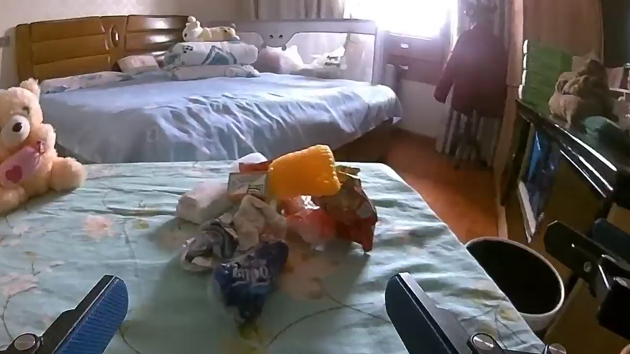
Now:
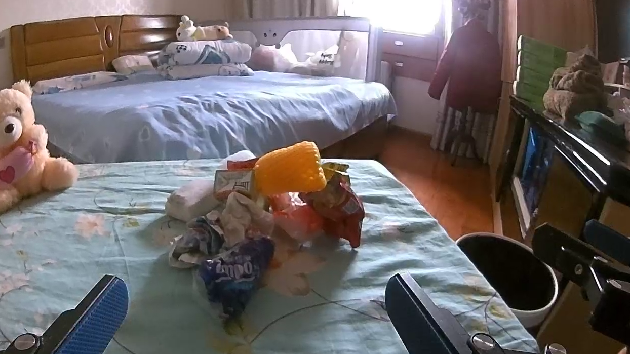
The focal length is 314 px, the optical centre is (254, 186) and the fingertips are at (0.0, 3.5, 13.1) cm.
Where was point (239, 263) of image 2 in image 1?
[255, 266]
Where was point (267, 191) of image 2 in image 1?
[281, 194]
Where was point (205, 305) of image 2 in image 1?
[220, 309]
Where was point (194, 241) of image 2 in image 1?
[207, 244]
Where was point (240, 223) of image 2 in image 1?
[253, 226]
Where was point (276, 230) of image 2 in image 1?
[289, 234]
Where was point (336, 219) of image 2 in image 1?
[349, 222]
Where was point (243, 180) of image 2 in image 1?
[257, 182]
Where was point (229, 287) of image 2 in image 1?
[245, 291]
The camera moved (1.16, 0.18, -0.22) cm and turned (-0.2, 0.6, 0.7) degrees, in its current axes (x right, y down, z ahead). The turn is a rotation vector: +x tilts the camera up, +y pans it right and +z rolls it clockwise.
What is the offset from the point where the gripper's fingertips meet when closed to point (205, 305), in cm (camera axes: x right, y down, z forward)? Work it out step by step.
In image 1: (220, 309)
Lens distortion: too large to triangulate
Depth ≈ 27.1 cm
Right of the camera ≈ -4.5 cm
Down from the camera ≈ 10.9 cm
From the fingertips = (right, down, depth) - fingertips = (-4.5, 10.9, 27.1) - (0.0, 3.5, 13.1) = (-4.5, 7.4, 14.0) cm
Between the fingers? no
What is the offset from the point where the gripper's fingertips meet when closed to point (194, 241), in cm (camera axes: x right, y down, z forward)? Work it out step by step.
In image 1: (207, 244)
Lens distortion: too large to triangulate
Depth ≈ 32.7 cm
Right of the camera ≈ -6.4 cm
Down from the camera ≈ 5.9 cm
From the fingertips = (right, down, depth) - fingertips = (-6.4, 5.9, 32.7) - (0.0, 3.5, 13.1) = (-6.4, 2.4, 19.6) cm
Between the fingers? no
